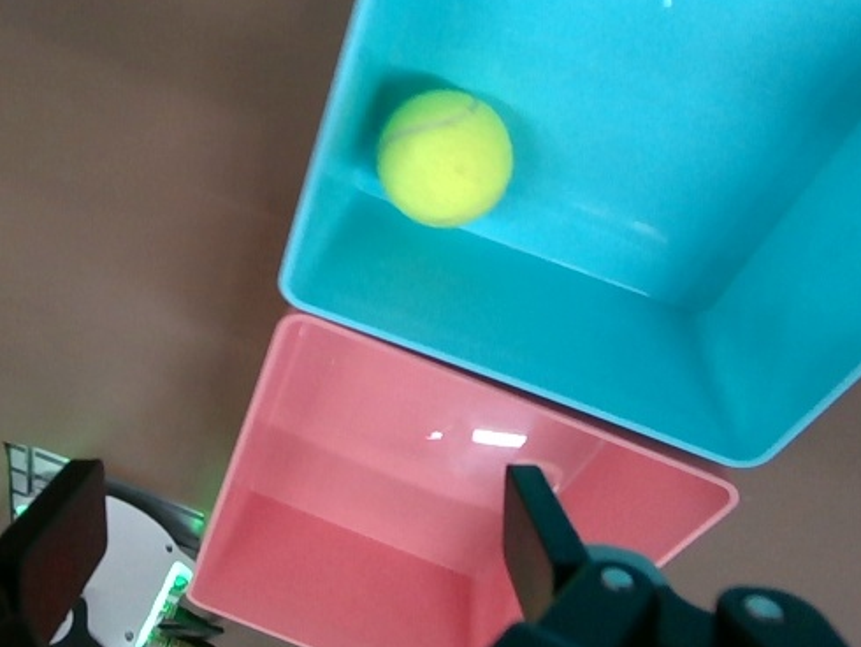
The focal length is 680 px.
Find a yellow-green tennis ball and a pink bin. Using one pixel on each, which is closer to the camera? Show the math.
Yellow-green tennis ball: pixel (443, 145), depth ≈ 30.6 cm
Pink bin: pixel (354, 540), depth ≈ 57.4 cm
Depths: 30.6 < 57.4
Closer to the camera: yellow-green tennis ball
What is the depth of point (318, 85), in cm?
36.5
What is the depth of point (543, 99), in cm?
34.4
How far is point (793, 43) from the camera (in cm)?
30.5
